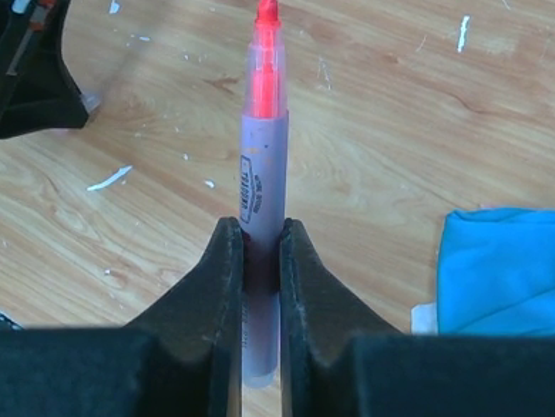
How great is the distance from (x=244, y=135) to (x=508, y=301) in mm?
209

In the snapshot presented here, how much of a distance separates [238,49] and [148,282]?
166 mm

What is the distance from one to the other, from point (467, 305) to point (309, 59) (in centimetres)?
18.3

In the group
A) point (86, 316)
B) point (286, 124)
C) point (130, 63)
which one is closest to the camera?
point (286, 124)

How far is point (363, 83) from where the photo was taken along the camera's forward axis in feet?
1.146

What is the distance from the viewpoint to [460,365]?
3.4 cm

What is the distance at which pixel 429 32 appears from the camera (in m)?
0.348

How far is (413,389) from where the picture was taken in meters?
0.033

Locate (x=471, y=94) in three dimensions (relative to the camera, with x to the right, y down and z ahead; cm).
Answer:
(11.8, -6.9, 33.3)

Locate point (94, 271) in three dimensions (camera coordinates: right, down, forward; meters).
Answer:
(-0.118, 0.040, 0.359)

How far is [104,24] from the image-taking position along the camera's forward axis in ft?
1.321

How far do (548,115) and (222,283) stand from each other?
0.286 metres

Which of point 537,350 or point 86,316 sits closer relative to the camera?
point 537,350

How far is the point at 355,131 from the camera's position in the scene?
0.343 meters

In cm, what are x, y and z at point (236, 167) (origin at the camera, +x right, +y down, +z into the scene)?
(-2.6, -2.7, 36.1)

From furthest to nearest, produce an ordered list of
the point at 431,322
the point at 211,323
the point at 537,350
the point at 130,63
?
the point at 130,63 → the point at 431,322 → the point at 211,323 → the point at 537,350

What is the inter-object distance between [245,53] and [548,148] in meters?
0.199

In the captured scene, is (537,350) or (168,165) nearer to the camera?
(537,350)

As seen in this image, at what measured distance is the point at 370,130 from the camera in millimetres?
341

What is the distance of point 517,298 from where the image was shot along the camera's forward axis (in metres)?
0.282

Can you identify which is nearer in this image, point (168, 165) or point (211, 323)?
point (211, 323)

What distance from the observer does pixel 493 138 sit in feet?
1.065

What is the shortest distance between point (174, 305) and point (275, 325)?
0.168 feet
